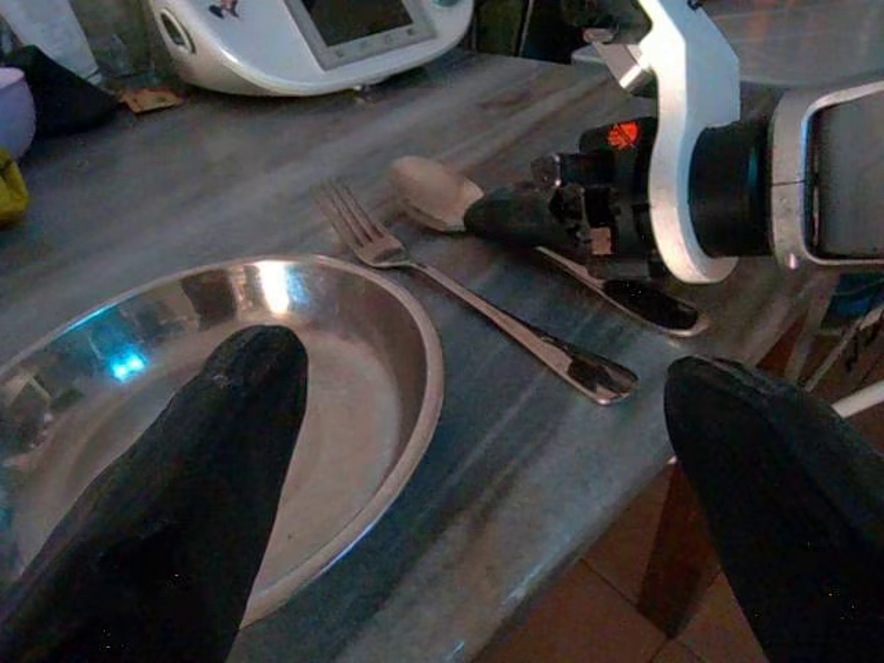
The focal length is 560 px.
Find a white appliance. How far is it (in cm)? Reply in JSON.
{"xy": [238, 47], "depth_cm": 42.5}
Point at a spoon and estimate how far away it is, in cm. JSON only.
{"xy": [437, 196], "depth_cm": 29.7}
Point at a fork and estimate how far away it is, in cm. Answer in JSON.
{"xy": [600, 379], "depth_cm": 19.7}
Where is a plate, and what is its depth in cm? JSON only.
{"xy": [84, 392], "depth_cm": 20.2}
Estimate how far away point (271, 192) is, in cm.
35.3
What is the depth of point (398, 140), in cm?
39.9
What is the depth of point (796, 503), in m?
0.065
